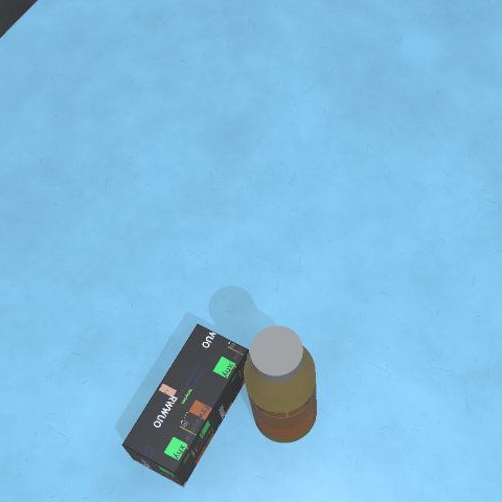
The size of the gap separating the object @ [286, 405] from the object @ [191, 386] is 0.013m.
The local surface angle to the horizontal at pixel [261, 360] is 0°.
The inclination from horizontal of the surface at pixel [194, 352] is 0°.
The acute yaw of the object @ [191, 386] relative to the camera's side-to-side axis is 60°.
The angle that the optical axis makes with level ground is 64°.
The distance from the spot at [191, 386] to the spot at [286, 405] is 0.083m.
